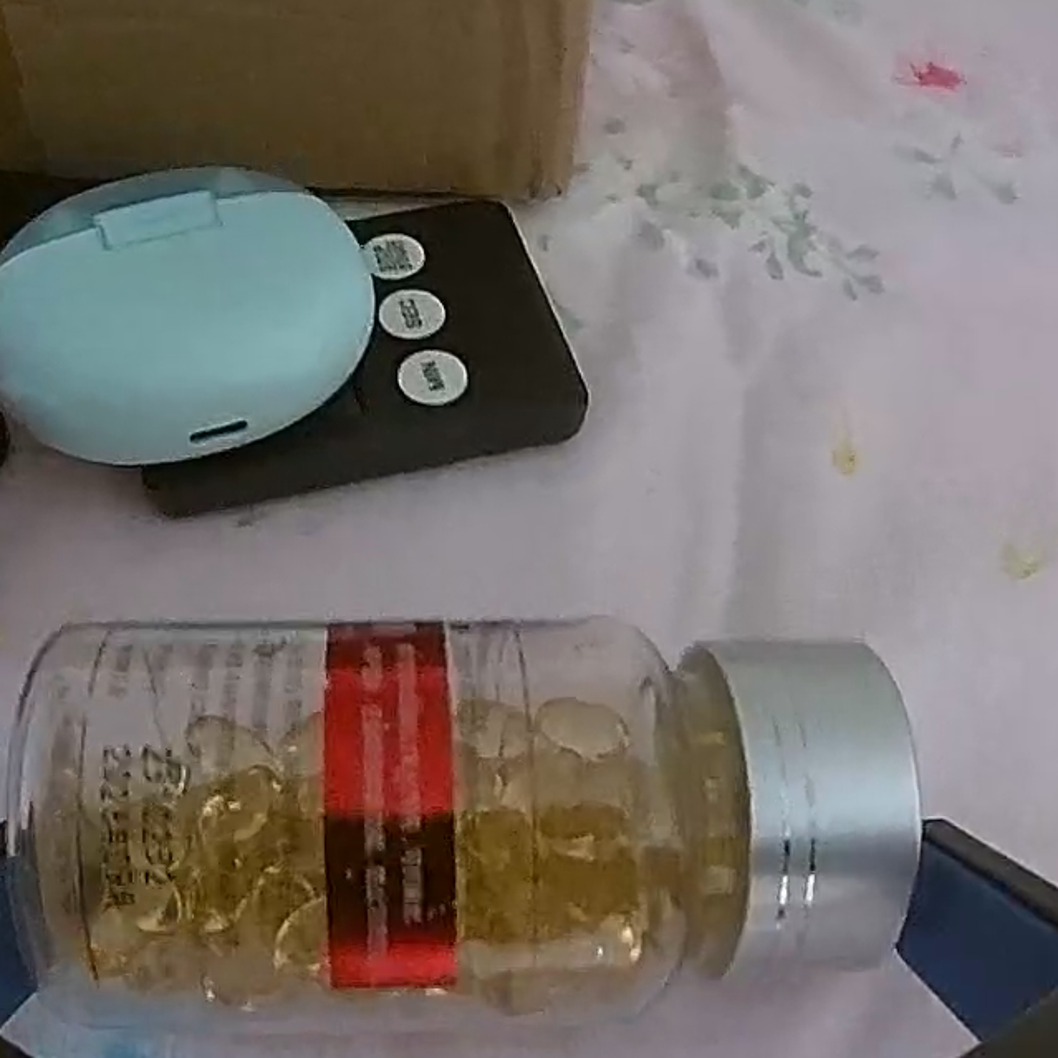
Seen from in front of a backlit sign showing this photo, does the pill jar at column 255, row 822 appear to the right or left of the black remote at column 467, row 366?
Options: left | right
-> left
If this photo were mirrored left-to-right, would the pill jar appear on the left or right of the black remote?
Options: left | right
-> right
